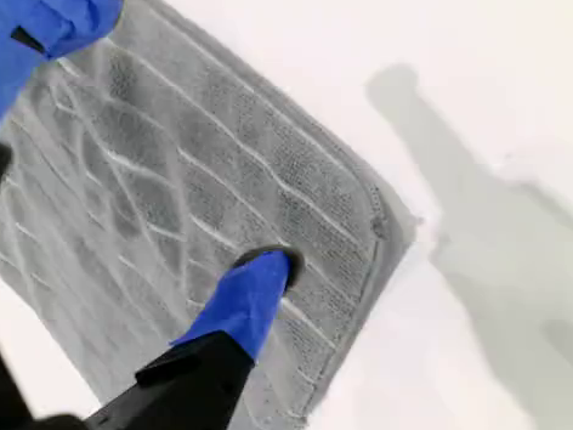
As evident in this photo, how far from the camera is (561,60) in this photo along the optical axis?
6.04 inches

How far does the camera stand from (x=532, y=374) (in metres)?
0.187

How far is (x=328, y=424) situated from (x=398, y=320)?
0.076 meters

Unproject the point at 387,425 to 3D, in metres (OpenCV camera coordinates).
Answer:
(0.044, 0.091, 0.237)

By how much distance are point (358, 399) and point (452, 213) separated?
0.102 meters

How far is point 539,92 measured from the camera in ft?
0.525

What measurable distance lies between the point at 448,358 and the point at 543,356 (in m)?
0.036

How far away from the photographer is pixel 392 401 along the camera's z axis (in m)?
0.231

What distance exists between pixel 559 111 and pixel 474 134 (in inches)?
1.08

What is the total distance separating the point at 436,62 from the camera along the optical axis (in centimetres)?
17.8

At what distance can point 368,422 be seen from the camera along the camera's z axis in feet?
0.800

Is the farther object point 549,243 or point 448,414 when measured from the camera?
point 448,414

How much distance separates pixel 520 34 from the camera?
159mm

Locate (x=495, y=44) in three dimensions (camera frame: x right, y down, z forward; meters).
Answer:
(0.065, -0.053, 0.165)

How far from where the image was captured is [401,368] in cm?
22.3

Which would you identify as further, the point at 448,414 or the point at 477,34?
the point at 448,414

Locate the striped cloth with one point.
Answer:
[153,216]
